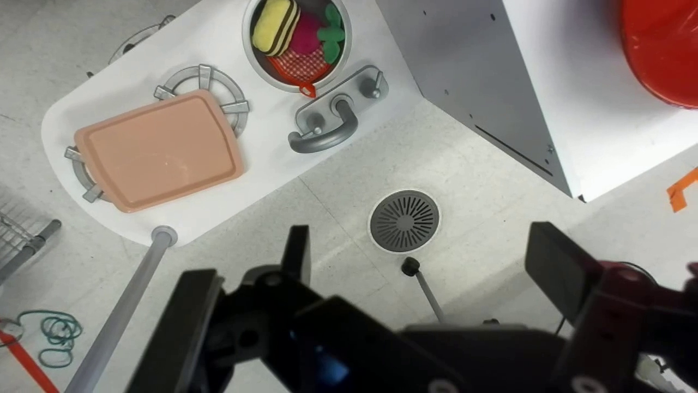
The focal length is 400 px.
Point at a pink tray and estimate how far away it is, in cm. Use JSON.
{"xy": [158, 150], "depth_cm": 62.0}
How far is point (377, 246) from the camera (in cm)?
128.3
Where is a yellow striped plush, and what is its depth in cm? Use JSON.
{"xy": [274, 26], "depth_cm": 58.5}
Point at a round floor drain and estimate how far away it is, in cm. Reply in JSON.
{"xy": [405, 221], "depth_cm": 123.8}
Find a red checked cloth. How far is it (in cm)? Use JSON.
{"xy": [302, 65], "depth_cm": 63.3}
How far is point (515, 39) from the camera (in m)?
0.27
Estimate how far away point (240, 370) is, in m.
1.51
